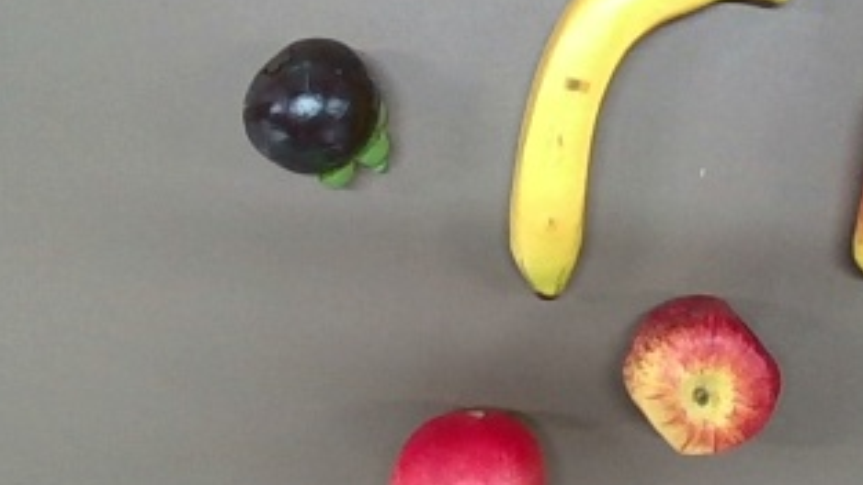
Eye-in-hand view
Input: For the apple at (704, 376), is its width over 5 centimetres? (Y/N)
Output: Y
Input: what is distance between the pomegranate at (470, 472) and the apple at (704, 376)
Output: 11.5 centimetres
